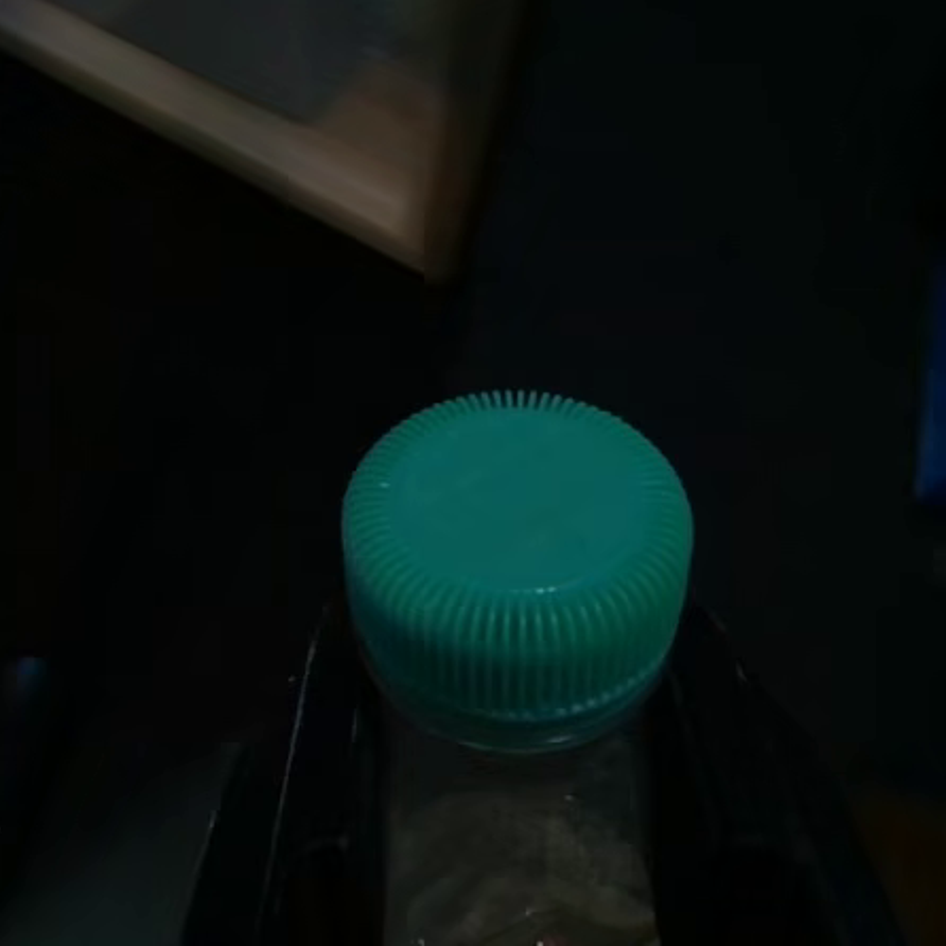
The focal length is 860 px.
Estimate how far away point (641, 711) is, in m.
0.080
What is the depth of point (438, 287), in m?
0.563
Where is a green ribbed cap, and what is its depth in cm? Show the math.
Position in the image: (520, 527)
Endpoints: (346, 571), (686, 571)
Size in pixels = 686 - 346 = 340 px
Actual size ≈ 2.8 cm
Distance from the camera = focal length * actual size / size in pixels = 860 * 2.8 / 340 = 7.1 cm
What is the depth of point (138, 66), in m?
0.554
